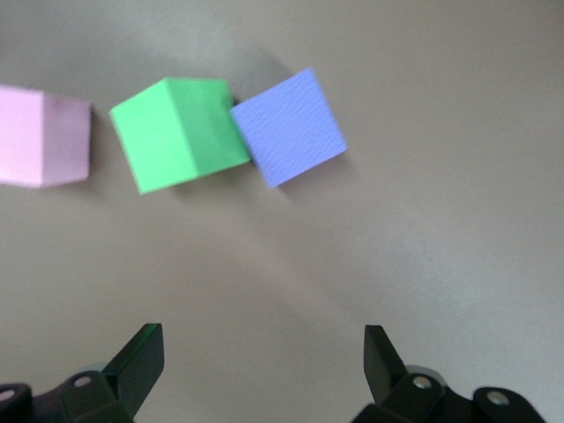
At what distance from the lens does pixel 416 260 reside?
12.36 inches

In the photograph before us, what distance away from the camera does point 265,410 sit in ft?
1.12

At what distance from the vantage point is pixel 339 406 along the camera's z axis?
34.3cm

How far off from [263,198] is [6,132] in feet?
0.62

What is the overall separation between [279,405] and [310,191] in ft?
0.72

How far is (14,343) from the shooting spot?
32.3cm

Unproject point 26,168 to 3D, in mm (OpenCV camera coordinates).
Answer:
(-178, -32, 234)

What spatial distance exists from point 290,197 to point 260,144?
3.08 inches

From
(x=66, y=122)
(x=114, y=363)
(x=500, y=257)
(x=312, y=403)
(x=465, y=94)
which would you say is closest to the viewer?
(x=114, y=363)

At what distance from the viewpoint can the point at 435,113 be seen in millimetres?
288

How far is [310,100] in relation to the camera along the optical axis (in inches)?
8.94

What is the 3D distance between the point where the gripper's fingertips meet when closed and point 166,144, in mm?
138

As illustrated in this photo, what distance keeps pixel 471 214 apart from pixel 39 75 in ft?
1.27

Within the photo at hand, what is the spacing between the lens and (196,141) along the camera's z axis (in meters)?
0.22

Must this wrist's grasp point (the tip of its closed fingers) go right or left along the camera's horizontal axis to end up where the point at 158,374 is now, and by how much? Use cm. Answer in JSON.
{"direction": "left", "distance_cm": 4.5}

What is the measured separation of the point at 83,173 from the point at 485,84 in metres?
0.35

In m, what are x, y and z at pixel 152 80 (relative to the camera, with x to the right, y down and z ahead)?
(-0.109, -0.111, 0.279)

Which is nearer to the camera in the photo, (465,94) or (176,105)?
(176,105)

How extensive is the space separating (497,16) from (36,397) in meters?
0.37

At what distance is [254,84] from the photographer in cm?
28.1

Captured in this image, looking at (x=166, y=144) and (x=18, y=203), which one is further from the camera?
(x=18, y=203)

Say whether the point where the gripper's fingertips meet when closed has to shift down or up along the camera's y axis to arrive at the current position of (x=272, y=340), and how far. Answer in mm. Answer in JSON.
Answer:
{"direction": "down", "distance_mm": 58}

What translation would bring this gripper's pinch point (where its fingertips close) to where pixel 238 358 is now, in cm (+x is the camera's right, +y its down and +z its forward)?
(-3.5, 7.7, 16.6)

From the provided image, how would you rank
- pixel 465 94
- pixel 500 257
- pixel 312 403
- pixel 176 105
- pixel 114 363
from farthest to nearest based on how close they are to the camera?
pixel 312 403, pixel 500 257, pixel 465 94, pixel 176 105, pixel 114 363

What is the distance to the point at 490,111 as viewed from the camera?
0.947 feet

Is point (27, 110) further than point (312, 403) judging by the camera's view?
No

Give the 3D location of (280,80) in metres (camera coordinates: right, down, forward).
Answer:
(-0.003, -0.111, 0.281)
